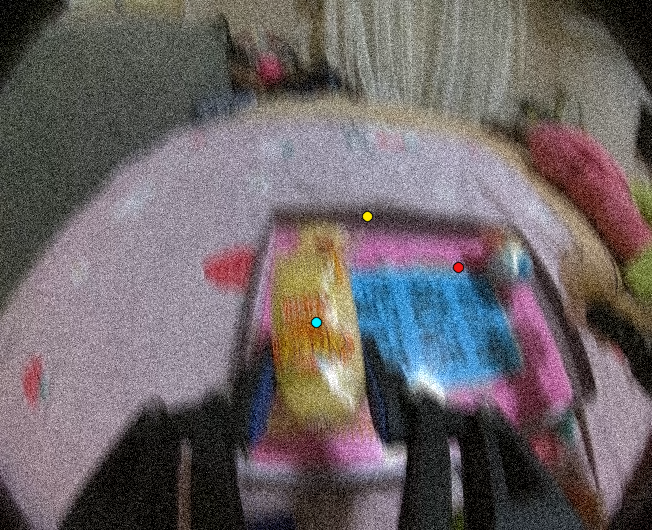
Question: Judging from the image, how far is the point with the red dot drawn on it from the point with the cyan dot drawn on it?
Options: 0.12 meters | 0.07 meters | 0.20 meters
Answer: 0.20 meters

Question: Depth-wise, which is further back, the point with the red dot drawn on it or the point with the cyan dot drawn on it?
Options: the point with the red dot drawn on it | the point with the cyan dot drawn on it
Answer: the point with the red dot drawn on it

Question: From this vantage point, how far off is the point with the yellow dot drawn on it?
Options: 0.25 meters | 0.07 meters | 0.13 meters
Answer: 0.25 meters

